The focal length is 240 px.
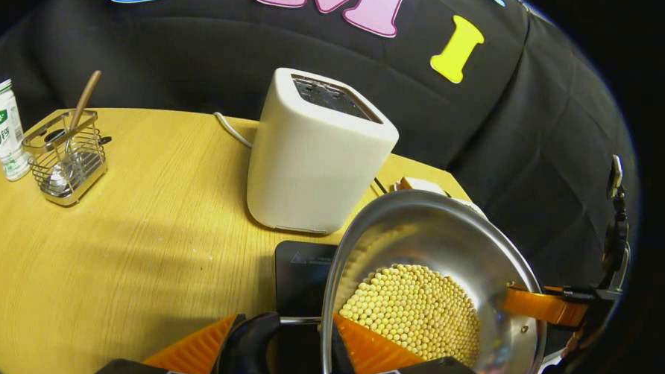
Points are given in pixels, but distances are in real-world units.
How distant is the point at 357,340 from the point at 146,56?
687 millimetres

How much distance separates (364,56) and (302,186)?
50.9 centimetres

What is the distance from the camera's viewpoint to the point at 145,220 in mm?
205

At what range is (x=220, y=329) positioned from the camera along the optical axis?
96 millimetres

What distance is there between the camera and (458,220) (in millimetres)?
232

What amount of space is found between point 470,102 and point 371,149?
753mm

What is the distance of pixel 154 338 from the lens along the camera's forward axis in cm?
11.7

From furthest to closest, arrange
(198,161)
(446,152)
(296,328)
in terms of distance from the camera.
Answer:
(446,152)
(198,161)
(296,328)

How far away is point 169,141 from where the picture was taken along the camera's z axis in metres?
0.330

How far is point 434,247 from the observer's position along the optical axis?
23.8cm

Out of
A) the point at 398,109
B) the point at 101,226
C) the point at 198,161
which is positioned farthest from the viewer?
the point at 398,109

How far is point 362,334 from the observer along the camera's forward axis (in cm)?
10.5

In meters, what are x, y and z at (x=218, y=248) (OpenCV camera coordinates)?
(-0.118, 0.072, 0.223)

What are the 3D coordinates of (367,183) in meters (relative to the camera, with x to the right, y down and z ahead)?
(0.037, -0.004, 0.253)

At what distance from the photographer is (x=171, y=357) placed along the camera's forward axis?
59 mm

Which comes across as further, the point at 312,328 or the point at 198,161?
the point at 198,161

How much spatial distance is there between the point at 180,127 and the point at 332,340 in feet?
1.482

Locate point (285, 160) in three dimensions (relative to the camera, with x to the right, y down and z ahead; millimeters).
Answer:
(-40, -27, 209)

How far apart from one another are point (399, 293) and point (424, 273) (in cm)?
4.8

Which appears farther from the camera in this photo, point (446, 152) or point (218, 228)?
point (446, 152)

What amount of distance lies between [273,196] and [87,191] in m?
0.252

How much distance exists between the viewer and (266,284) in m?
0.215

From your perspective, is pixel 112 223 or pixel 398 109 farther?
pixel 398 109
